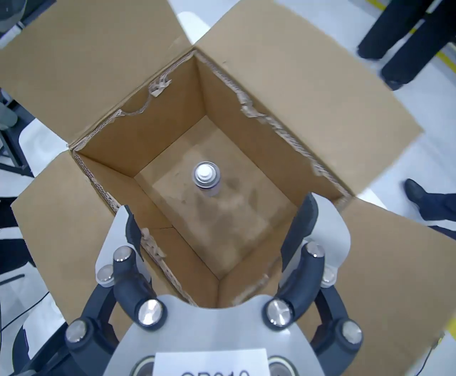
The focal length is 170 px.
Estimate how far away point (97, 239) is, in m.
0.204
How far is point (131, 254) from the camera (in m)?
0.077
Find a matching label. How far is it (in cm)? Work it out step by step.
Pixel: (210, 363)
Opposite edges: (154, 362), (268, 362)
Apparent size = 268 − 154 = 114 px
Real size ≈ 3.2 cm
Distance from the camera = focal length × real size / apparent size = 170 × 3.2 / 114 = 4.8 cm
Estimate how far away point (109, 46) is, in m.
0.194
